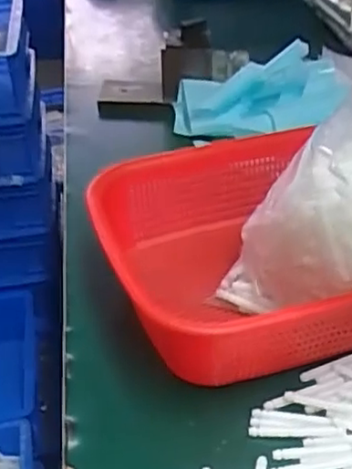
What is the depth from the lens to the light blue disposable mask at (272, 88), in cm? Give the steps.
Edges: (173, 131), (341, 71)
True size across the view ≈ 19.1 cm
Size in the image = √((341 - 173)² + (131 - 71)²) = 178 px
Focal length ≈ 660 px
Depth = focal length · true size / size in the image = 660 · 19.1 / 178 = 70.8 cm
